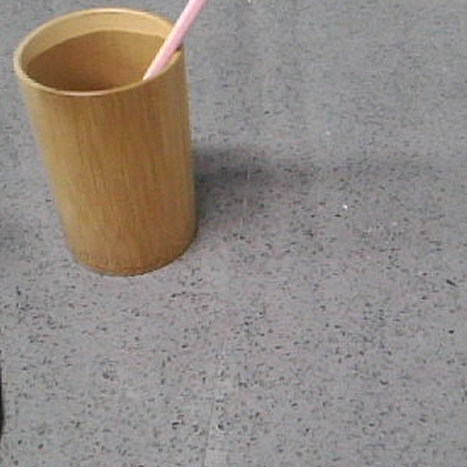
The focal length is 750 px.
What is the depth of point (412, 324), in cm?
40.2
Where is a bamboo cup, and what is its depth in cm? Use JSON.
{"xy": [109, 128], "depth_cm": 35.4}
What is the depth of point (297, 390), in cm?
37.3
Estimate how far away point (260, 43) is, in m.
0.612
